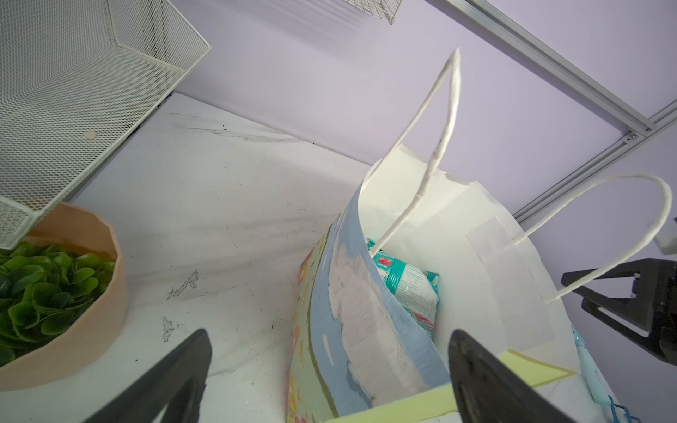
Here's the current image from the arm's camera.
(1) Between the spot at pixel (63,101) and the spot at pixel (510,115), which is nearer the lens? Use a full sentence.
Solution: From the camera's viewpoint, the closer of the spot at pixel (510,115) and the spot at pixel (63,101) is the spot at pixel (63,101).
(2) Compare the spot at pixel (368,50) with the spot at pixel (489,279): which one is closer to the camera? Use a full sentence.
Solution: Of the spot at pixel (368,50) and the spot at pixel (489,279), the shallower in depth is the spot at pixel (489,279).
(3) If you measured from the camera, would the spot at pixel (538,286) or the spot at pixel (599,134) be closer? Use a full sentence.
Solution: Between the spot at pixel (599,134) and the spot at pixel (538,286), the nearer to the camera turns out to be the spot at pixel (538,286).
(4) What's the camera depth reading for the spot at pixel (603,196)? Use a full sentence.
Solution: The scene depth at the spot at pixel (603,196) is 70.0cm.
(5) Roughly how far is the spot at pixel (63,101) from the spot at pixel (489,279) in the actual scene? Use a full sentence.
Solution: The 3D distance between the spot at pixel (63,101) and the spot at pixel (489,279) comes to 52.7cm.
